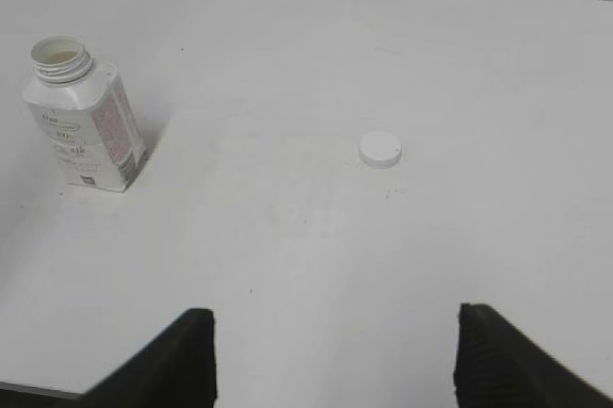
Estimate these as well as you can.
The bottle lies to the gripper's left.
The approach depth from the fingertips to the bottle is about 29.1 centimeters.
